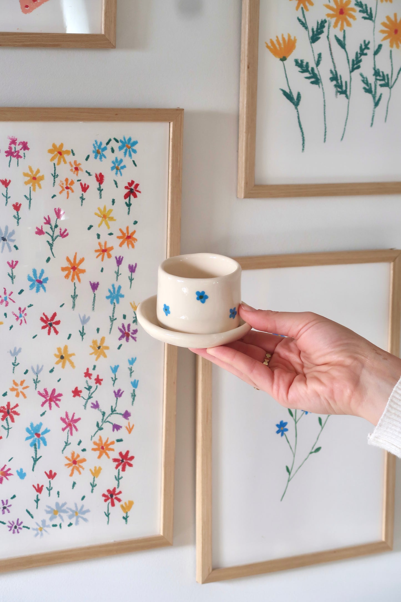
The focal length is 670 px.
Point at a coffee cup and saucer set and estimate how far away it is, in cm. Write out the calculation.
Location: (195, 302)
Edges: (142, 327), (240, 279)
Apparent span = √((240 − 142)² + (327 − 279)²) = 109 px
Physical span ≈ 9.6 cm
Distance = focal length × physical span ÷ apparent span = 670 × 9.6 ÷ 109 = 59.0 cm
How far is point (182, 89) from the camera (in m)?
0.727
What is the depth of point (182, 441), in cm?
80.7
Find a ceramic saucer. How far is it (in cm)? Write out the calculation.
Location: (183, 337)
Edges: (138, 319), (237, 339)
Apparent span = √((237 − 138)² + (339 − 319)²) = 101 px
Physical span ≈ 9.0 cm
Distance = focal length × physical span ÷ apparent span = 670 × 9.0 ÷ 101 = 59.7 cm
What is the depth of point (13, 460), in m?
0.742
